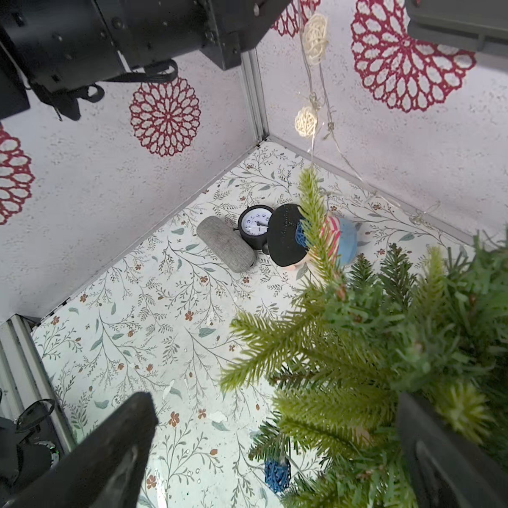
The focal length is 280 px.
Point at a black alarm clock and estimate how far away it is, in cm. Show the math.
Location: (252, 223)
Endpoints: (251, 247), (256, 205)
Size in the image = sqrt((256 - 251)^2 + (247 - 205)^2) = 42 px
Physical size: about 9.3 cm
Distance from the camera = focal length * physical size / size in the image = 280 * 9.3 / 42 = 62.0 cm
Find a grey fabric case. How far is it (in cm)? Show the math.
Location: (225, 242)
Endpoints: (215, 254), (238, 231)
Size in the image = sqrt((238 - 215)^2 + (254 - 231)^2) = 33 px
Physical size: about 6.6 cm
Distance from the camera = focal length * physical size / size in the image = 280 * 6.6 / 33 = 56.0 cm
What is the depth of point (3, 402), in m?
0.515
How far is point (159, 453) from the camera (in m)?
0.439
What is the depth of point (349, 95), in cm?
58.8
